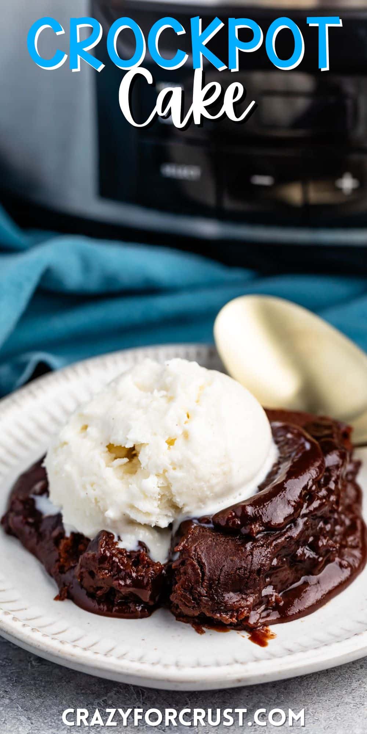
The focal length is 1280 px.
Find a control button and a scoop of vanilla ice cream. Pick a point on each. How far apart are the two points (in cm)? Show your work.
Control button: at (262, 182), depth ≈ 46.6 cm
Scoop of vanilla ice cream: at (157, 451), depth ≈ 34.4 cm
Offset across the image ≈ 9.7 cm
Depth offset = 46.6 - 34.4 = 12.2 cm
Straight-line distance = √(offset across the image² + depth offset²) = √(9.7² + 12.2²) = 15.6 cm
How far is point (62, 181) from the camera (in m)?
0.50
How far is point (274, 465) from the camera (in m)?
0.36
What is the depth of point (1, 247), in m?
0.50
